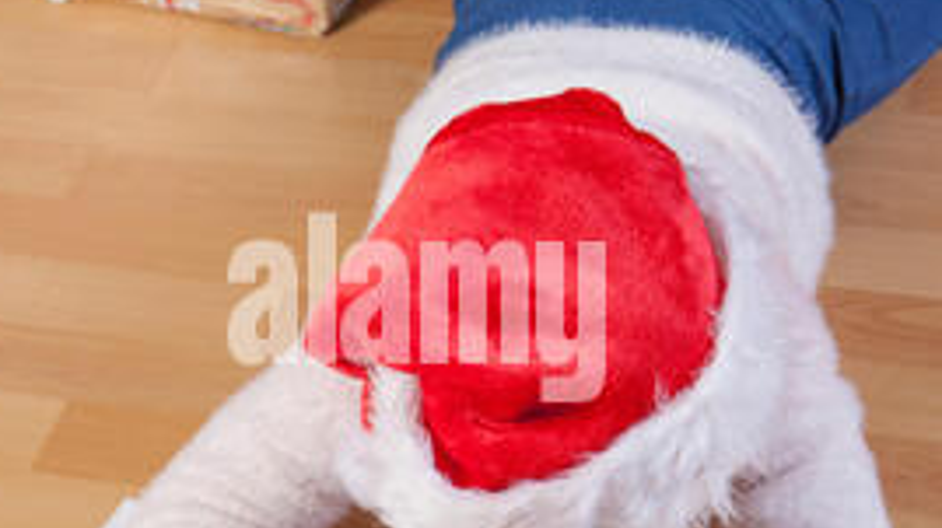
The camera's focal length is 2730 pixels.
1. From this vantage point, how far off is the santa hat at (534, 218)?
Around 119.8 centimeters.
